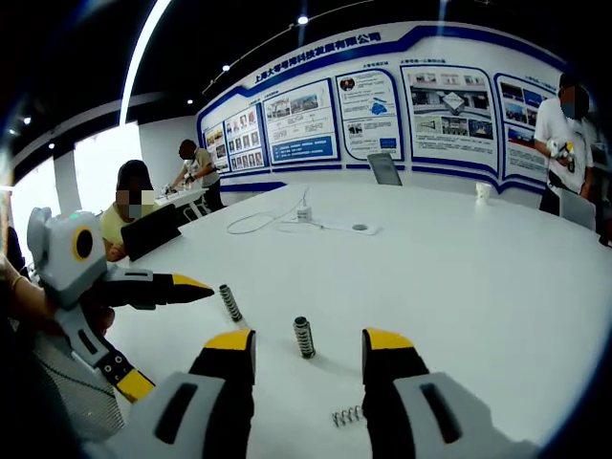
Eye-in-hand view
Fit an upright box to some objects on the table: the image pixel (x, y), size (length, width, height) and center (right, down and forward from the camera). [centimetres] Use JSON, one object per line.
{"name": "metal spring", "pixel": [301, 326], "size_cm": [1.5, 0.9, 5.7], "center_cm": [-0.1, 11.2, 17.9]}

